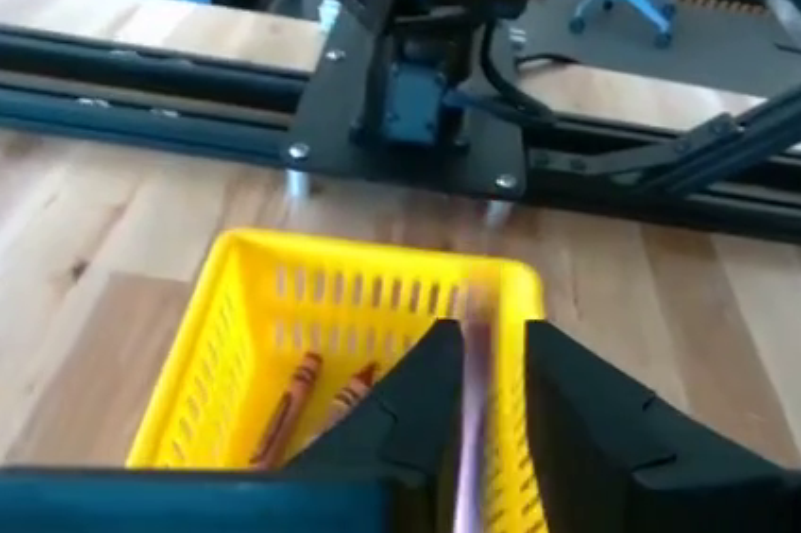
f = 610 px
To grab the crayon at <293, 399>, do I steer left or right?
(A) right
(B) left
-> (B)
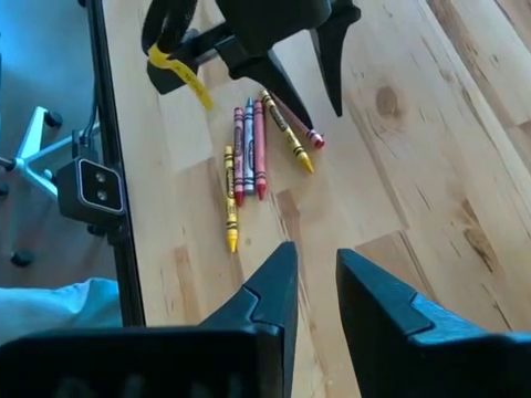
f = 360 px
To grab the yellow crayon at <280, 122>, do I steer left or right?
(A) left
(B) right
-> (A)
